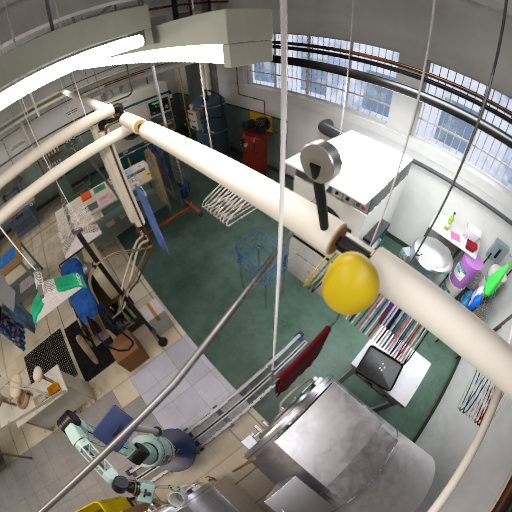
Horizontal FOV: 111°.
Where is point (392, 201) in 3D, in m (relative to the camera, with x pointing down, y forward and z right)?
(-0.625, 2.698, 1.565)

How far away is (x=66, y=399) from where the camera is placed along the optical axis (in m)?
2.234

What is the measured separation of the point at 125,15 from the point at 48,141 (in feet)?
4.008

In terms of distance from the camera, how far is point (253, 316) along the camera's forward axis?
3.392 metres

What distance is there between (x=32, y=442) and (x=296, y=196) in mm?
4479

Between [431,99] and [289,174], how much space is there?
383.6 cm

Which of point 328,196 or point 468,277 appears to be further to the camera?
point 468,277

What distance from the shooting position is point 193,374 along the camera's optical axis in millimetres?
2902

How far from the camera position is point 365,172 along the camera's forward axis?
2.222 metres

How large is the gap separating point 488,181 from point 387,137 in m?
1.550

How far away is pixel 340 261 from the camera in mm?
523

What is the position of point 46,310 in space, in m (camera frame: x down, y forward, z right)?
(0.315, 1.161, -1.209)

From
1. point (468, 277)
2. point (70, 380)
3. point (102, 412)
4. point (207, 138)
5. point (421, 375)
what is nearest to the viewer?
point (421, 375)

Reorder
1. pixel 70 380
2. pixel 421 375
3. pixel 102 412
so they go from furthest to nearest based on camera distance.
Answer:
pixel 102 412 → pixel 70 380 → pixel 421 375

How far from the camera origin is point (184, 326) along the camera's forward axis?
3322mm

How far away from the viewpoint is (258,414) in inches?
101.62

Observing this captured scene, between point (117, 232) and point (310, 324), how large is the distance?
11.755 ft

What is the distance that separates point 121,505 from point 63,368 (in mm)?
2134

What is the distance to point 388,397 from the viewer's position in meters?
1.874

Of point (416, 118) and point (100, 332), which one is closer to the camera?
point (100, 332)

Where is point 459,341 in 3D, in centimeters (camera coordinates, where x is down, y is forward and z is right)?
(19.1, 44.4, 45.5)

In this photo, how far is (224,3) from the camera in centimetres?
339.0
